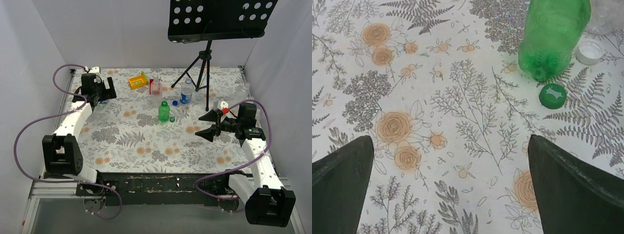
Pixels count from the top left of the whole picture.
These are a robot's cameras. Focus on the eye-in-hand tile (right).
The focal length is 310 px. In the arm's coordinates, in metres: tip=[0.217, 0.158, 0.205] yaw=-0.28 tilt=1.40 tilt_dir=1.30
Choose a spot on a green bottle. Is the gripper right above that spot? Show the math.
Green bottle: pixel (555, 25)
Where the gripper would land: (458, 218)
Offset right in the picture ~ 0.095 m
Offset up in the picture ~ 0.156 m
Picture right, in the arm's axes = (cos(yaw), sin(yaw)) = (cos(-0.28), sin(-0.28)) = (0.961, -0.276)
Picture up, in the arm's axes = (-sin(yaw), cos(yaw)) = (0.276, 0.961)
Move = offset right * picture right + offset up * picture up = 0.095 * (0.961, -0.276) + 0.156 * (0.276, 0.961) = (0.134, 0.124) m
Target = tip + move = (0.217, 0.158) + (0.134, 0.124) = (0.351, 0.282) m
Distance to move = sqrt(0.134**2 + 0.124**2) = 0.183 m
Lined up (within 0.02 m)? 0.183 >= 0.02, so no
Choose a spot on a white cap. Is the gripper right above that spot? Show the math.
White cap: pixel (589, 52)
Where the gripper would land: (458, 218)
Offset right in the picture ~ 0.166 m
Offset up in the picture ~ 0.198 m
Picture right, in the arm's axes = (cos(yaw), sin(yaw)) = (cos(-0.28), sin(-0.28)) = (0.961, -0.276)
Picture up, in the arm's axes = (-sin(yaw), cos(yaw)) = (0.276, 0.961)
Move = offset right * picture right + offset up * picture up = 0.166 * (0.961, -0.276) + 0.198 * (0.276, 0.961) = (0.214, 0.144) m
Target = tip + move = (0.217, 0.158) + (0.214, 0.144) = (0.431, 0.302) m
Distance to move = sqrt(0.214**2 + 0.144**2) = 0.258 m
Lined up (within 0.02 m)? 0.258 >= 0.02, so no
